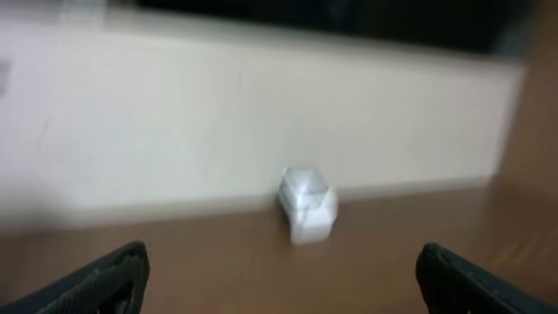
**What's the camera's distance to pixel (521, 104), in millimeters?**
869 mm

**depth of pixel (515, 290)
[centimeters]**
6.3 cm

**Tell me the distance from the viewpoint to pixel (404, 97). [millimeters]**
721 mm

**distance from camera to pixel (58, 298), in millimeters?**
60 mm

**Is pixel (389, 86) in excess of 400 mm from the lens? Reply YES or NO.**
YES

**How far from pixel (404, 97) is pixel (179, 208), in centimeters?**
59.7 cm

